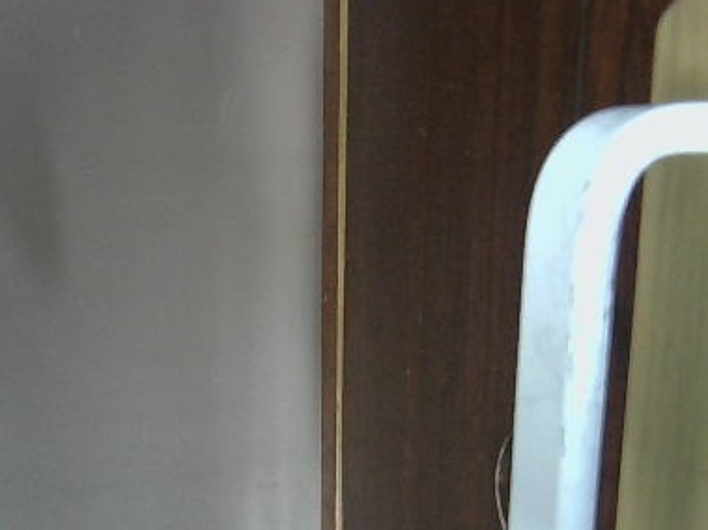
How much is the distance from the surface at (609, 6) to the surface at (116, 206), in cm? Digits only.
14.7
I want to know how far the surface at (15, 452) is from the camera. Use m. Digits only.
0.248
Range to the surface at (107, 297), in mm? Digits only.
256
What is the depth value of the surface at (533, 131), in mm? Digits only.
193
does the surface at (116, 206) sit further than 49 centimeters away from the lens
no
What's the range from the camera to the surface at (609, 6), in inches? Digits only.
6.7
